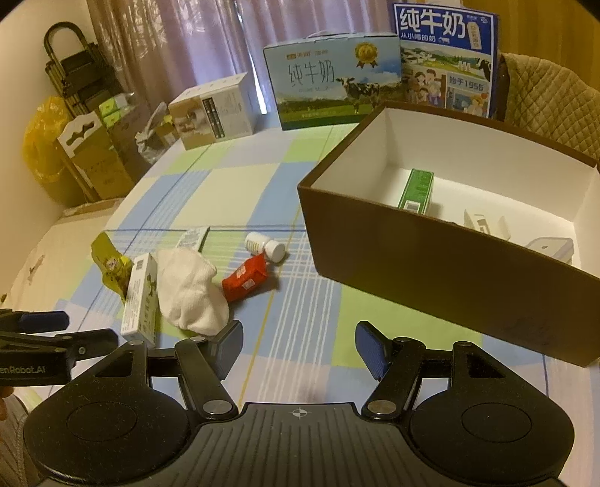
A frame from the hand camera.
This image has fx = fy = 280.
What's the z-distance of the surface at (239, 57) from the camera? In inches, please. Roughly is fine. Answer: About 48 inches from the camera.
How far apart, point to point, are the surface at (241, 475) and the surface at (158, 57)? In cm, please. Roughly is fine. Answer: That's roughly 196 centimeters.
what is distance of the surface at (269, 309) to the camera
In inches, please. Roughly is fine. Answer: I'd estimate 12 inches.
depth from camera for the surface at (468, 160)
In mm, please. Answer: Close to 340 millimeters.
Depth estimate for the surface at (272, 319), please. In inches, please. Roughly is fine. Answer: About 11 inches from the camera.
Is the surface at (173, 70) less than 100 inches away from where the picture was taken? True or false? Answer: True
